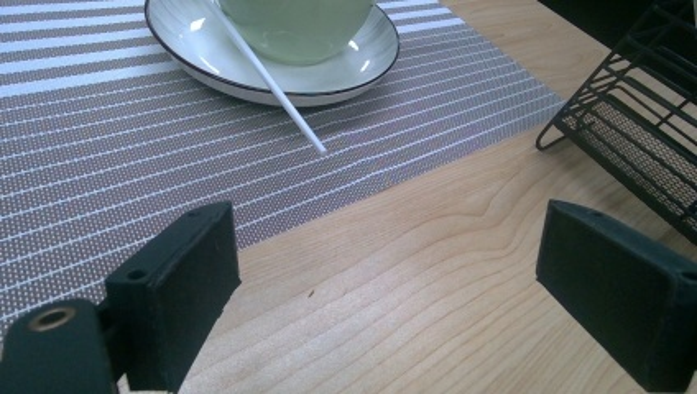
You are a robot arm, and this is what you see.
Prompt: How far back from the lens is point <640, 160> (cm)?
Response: Point <640, 160> sits about 29.5 centimetres away.

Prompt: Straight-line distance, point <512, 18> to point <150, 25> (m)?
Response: Best guess: 0.391 metres.

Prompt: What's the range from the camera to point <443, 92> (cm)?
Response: About 30.1 centimetres from the camera.

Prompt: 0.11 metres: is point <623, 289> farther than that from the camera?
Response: no

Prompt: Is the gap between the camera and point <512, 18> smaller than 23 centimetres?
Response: no

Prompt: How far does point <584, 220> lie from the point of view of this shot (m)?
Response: Looks like 0.071 metres.

